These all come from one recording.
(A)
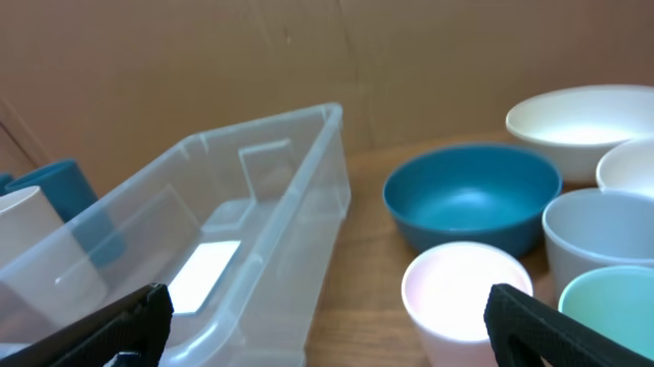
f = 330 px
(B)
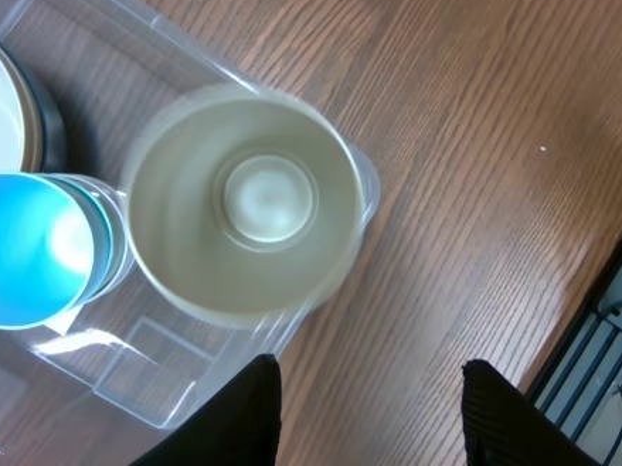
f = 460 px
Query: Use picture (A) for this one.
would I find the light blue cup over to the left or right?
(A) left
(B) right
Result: B
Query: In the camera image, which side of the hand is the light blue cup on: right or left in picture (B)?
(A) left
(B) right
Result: A
